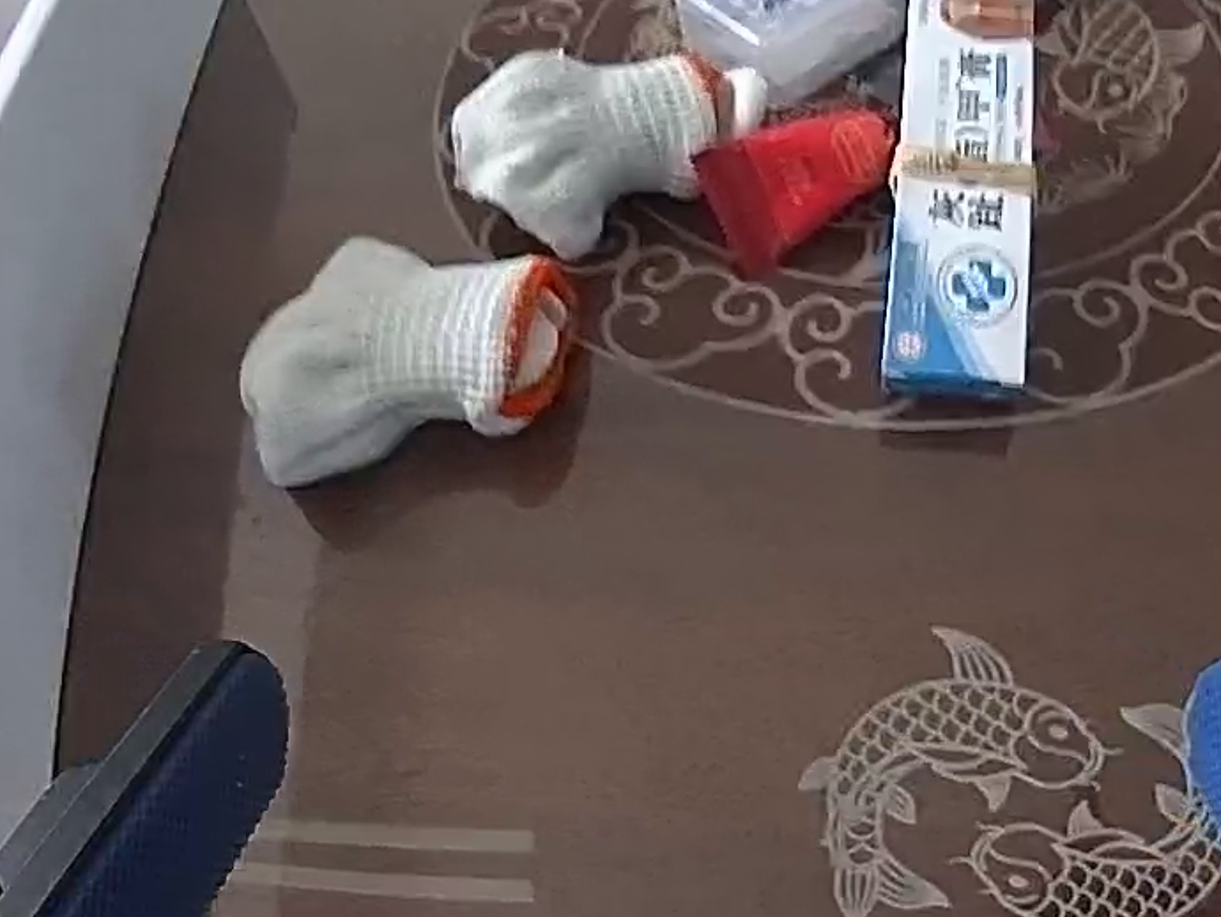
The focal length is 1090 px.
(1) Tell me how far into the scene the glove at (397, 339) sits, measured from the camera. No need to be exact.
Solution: about 307 millimeters
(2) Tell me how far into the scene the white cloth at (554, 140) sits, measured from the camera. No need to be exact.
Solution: about 340 millimeters
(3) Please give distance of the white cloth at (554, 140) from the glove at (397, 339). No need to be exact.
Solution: about 82 millimeters
